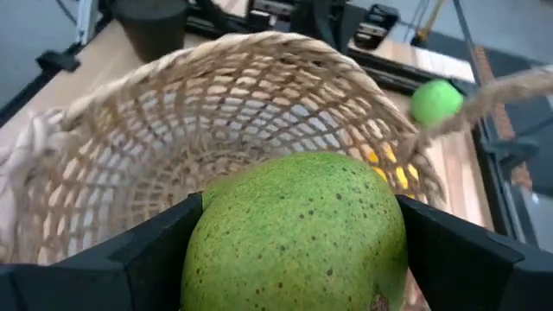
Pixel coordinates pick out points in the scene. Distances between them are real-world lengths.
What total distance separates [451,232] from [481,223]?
1.452 feet

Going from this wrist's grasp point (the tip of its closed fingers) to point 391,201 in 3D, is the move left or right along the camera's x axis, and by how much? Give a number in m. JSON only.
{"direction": "right", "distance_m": 0.027}

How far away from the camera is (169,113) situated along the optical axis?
1.136ft

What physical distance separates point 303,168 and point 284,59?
185mm

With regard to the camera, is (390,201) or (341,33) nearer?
(390,201)

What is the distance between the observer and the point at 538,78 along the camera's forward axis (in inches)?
4.67

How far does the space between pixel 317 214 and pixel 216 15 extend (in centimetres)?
52.5

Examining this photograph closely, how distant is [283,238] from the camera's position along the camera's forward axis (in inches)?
2.81

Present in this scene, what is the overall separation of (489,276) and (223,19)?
0.551 metres

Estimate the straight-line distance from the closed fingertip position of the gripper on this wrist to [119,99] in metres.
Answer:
0.133

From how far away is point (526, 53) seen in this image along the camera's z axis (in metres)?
2.408

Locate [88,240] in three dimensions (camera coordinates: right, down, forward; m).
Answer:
(-0.201, 0.090, 0.299)

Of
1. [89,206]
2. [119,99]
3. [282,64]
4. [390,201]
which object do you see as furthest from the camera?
[89,206]

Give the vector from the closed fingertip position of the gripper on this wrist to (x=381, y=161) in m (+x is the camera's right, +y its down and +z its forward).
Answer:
(0.094, -0.015, 0.163)

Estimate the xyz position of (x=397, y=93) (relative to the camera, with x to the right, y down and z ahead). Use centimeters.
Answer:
(24.0, -12.4, 54.6)

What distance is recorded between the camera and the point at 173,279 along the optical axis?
0.080 metres

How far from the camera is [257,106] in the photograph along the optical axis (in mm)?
360

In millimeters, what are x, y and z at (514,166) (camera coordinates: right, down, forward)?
(431, 16, 497)

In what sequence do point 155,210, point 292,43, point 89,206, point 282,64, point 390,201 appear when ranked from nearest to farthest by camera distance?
1. point 390,201
2. point 292,43
3. point 282,64
4. point 89,206
5. point 155,210

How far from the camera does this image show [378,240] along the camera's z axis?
0.259ft

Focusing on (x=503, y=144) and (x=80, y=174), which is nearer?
(x=80, y=174)

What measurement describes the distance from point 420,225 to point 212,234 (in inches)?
2.55

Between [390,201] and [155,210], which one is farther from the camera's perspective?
[155,210]

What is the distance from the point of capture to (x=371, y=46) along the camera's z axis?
0.372 m

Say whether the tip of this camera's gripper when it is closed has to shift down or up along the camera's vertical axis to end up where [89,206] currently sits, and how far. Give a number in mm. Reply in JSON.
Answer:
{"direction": "down", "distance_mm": 35}

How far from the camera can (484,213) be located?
0.431 metres

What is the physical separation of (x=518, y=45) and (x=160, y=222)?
339.5cm
